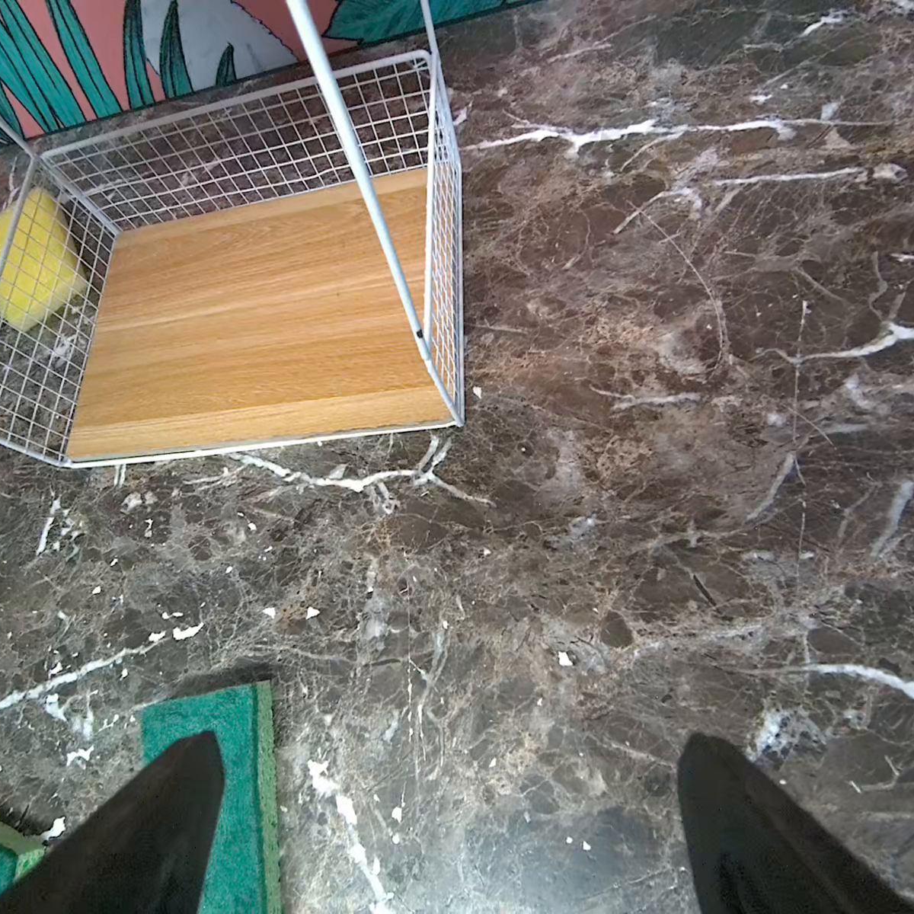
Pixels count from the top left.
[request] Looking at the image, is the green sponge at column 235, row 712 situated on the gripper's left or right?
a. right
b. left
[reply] b. left
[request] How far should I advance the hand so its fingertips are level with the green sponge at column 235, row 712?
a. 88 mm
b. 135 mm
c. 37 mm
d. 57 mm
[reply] b. 135 mm
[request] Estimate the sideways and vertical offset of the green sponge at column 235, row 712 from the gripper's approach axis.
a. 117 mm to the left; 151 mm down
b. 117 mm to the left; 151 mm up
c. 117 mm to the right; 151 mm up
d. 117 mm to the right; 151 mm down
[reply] a. 117 mm to the left; 151 mm down
